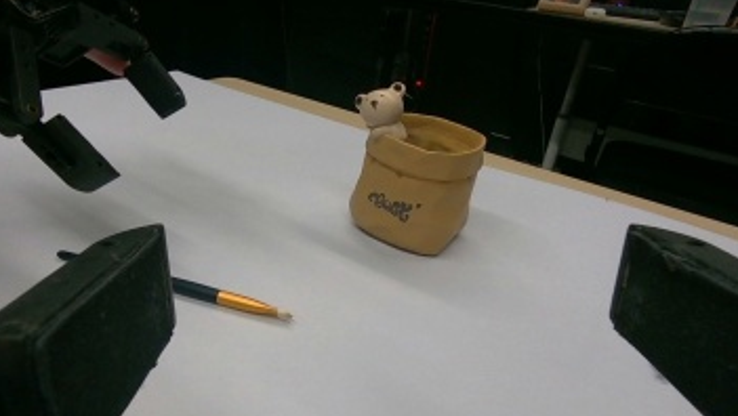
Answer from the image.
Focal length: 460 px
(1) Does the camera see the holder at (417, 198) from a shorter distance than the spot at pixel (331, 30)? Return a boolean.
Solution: True
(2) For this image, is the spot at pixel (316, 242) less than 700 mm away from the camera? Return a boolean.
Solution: True
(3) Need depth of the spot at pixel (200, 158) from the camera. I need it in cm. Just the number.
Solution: 41.4
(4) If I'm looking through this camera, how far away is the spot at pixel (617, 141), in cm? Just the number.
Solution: 127.8
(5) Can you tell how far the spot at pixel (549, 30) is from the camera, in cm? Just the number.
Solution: 103.1
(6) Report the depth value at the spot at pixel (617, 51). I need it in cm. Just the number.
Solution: 147.2
